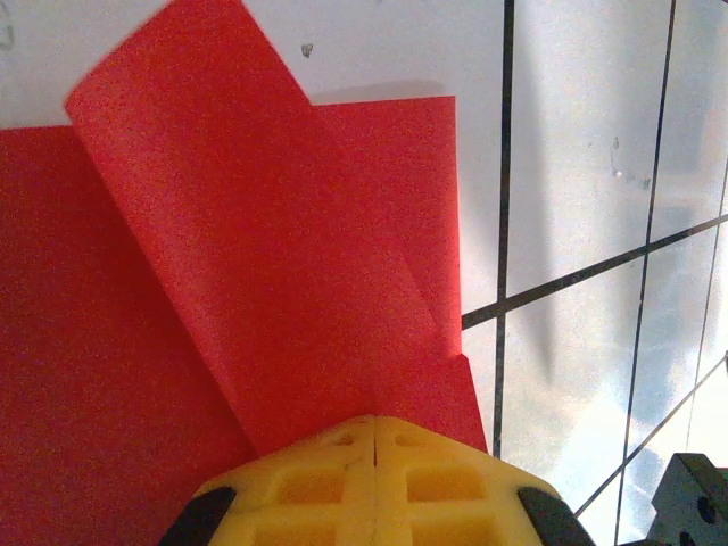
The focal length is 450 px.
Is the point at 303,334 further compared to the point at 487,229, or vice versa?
the point at 487,229

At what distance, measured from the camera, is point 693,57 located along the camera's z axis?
0.583ft

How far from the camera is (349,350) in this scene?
0.081m

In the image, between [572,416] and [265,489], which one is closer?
[265,489]

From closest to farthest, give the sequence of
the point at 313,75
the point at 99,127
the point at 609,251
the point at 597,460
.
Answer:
the point at 99,127 < the point at 313,75 < the point at 609,251 < the point at 597,460

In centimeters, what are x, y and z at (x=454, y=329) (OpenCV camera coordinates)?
(2.2, 1.3, 10.5)

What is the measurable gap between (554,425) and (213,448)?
4.78 inches

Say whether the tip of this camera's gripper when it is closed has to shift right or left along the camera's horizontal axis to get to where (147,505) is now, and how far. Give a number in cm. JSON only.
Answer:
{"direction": "left", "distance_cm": 3.4}

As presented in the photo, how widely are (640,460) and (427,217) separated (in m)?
0.205

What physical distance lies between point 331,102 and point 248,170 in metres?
0.023

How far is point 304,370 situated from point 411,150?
4.6 cm

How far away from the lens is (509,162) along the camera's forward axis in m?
0.111

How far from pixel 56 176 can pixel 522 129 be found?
0.100m

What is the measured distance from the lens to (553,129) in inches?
4.77

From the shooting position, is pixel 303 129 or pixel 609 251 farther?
pixel 609 251

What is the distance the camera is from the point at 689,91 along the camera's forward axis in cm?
18.2

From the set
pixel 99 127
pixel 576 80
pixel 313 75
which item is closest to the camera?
pixel 99 127

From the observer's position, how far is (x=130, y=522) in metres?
0.066

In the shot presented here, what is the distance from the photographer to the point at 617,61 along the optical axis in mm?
138

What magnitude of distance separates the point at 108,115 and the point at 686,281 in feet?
0.835

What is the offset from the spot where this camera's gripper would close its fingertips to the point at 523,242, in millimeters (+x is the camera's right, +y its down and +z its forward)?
(42, -43, 27)

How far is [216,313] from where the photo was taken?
64mm

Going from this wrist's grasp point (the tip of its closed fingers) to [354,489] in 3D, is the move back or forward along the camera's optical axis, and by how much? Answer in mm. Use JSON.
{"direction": "back", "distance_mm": 30}

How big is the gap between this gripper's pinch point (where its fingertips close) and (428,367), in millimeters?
20

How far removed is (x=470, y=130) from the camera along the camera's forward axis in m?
0.100

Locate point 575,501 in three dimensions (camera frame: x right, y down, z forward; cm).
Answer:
(8.3, 8.8, 17.5)

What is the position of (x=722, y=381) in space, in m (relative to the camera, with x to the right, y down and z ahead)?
(0.251, 0.074, 0.310)
